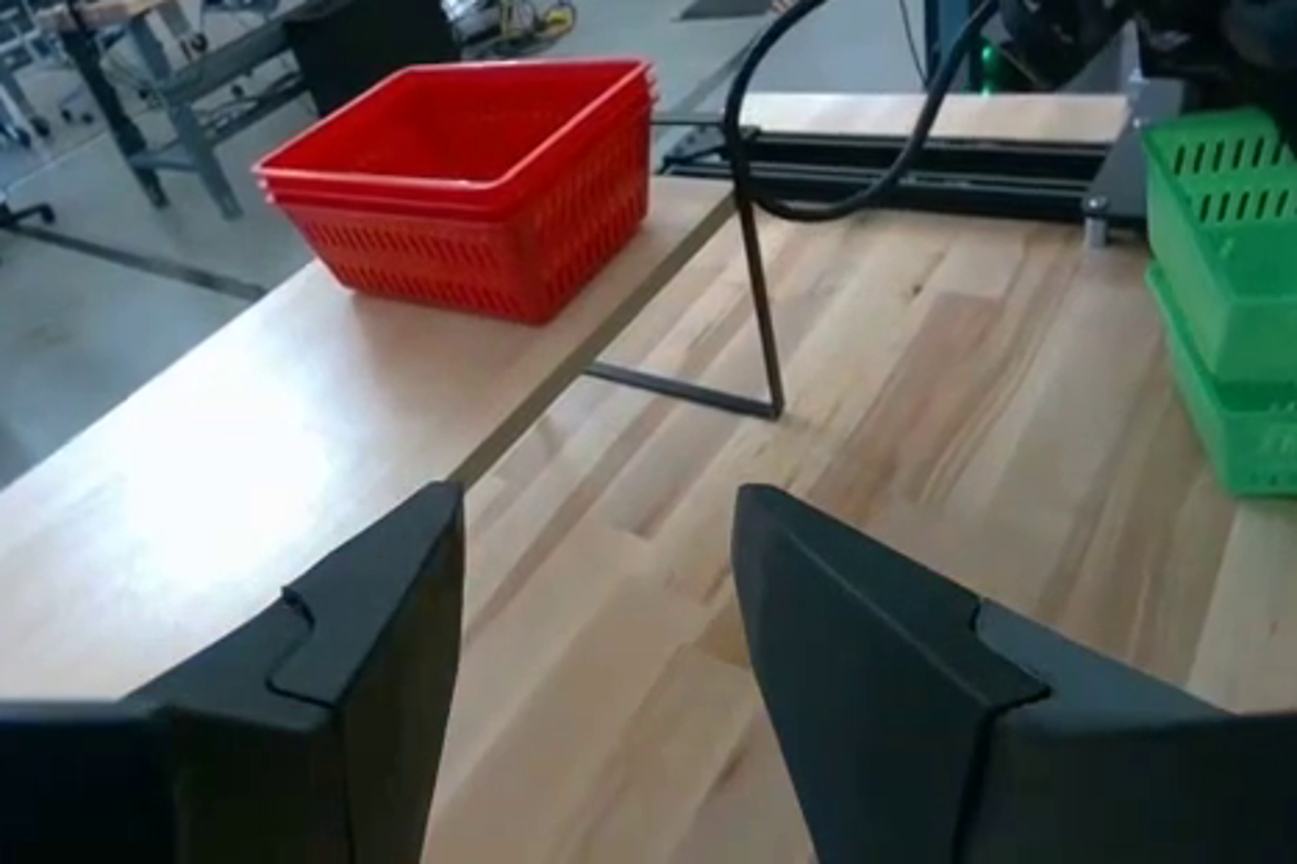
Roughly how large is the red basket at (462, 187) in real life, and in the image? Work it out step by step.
True span ≈ 17.4 cm
Opposite edges: (270, 191), (645, 191)
Span in the image = 645 - 270 = 375 px
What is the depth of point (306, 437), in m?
0.36
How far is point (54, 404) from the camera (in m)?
2.57
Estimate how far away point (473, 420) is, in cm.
33.6
